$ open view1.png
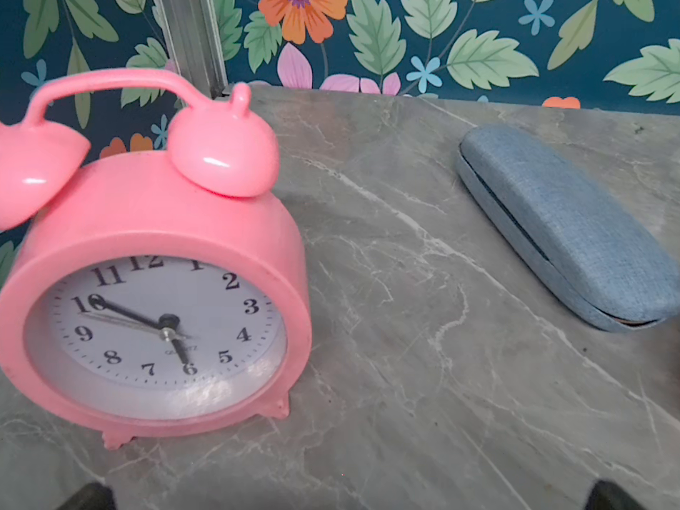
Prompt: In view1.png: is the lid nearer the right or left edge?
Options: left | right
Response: right

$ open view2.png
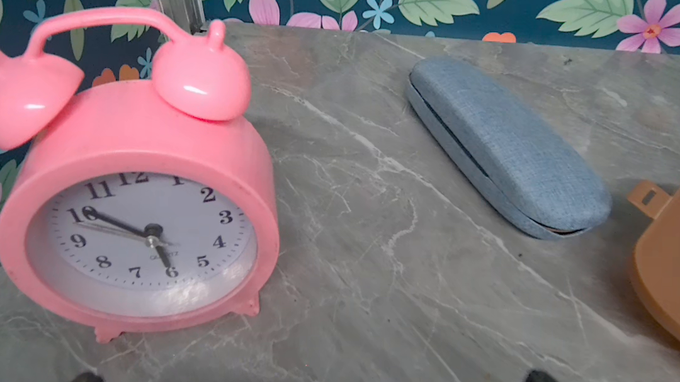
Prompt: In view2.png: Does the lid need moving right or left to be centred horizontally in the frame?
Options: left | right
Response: left

